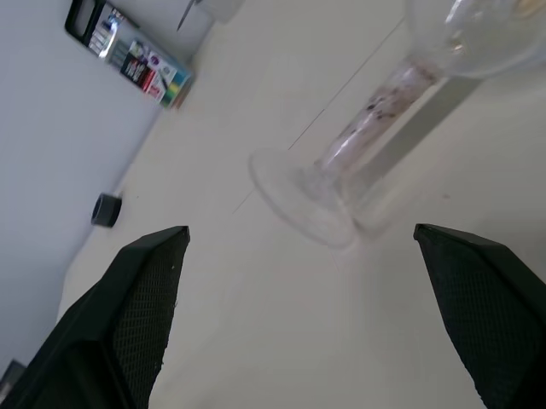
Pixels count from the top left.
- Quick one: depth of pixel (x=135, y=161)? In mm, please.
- 671 millimeters
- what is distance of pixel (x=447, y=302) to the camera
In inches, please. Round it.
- 3 inches
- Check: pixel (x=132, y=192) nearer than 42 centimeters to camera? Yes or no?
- no
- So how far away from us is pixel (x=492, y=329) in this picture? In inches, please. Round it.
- 3 inches
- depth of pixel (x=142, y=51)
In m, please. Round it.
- 0.49 meters
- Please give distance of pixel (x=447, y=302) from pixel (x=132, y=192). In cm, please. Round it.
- 60 centimeters
